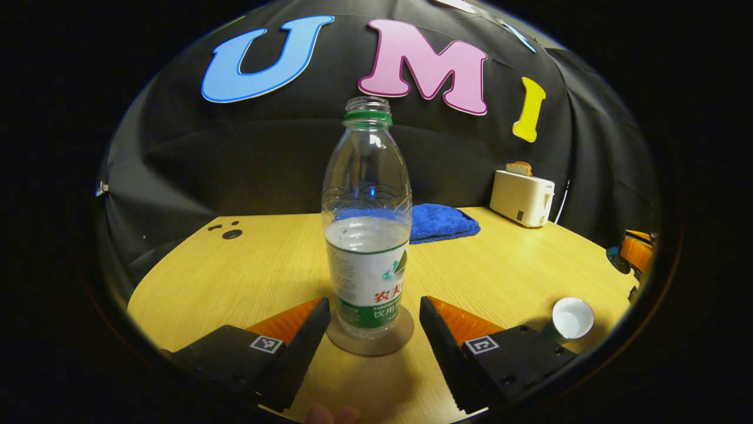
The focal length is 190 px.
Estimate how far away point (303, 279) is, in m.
0.25
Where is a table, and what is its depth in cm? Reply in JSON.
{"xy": [500, 271], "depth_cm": 27.2}
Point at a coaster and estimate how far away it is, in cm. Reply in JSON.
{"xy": [370, 345], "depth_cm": 15.2}
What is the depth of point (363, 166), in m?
0.10
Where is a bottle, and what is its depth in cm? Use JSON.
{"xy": [367, 235], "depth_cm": 11.0}
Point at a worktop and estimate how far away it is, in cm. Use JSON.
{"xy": [247, 277], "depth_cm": 23.3}
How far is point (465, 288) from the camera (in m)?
0.24
